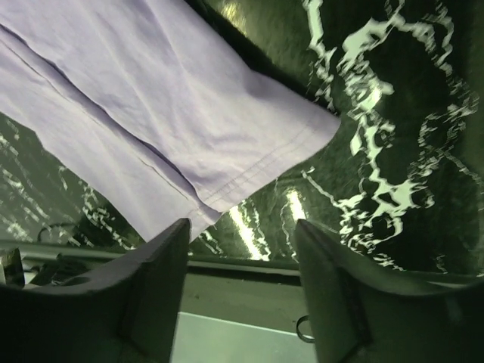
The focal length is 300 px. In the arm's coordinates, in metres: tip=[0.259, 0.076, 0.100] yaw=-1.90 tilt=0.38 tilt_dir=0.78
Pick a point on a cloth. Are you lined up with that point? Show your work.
Cloth: at (128, 88)
Spot straight below the gripper: (282, 138)
Error right in the picture ≈ -0.123 m
Error up in the picture ≈ 0.021 m
Picture right, in the arm's axes = (cos(yaw), sin(yaw)) = (cos(-1.90), sin(-1.90)) = (-0.323, -0.946)
Picture up, in the arm's axes = (-sin(yaw), cos(yaw)) = (0.946, -0.323)
Move = error right · picture right + error up · picture up = -0.123 · (-0.323, -0.946) + 0.021 · (0.946, -0.323) = (0.060, 0.110) m
New position = tip + move = (0.259, 0.076) + (0.060, 0.110) = (0.319, 0.186) m
Distance to move = √(0.060² + 0.110²) = 0.125 m
Lined up (within 0.02 m)? 0.125 ≥ 0.02, so no
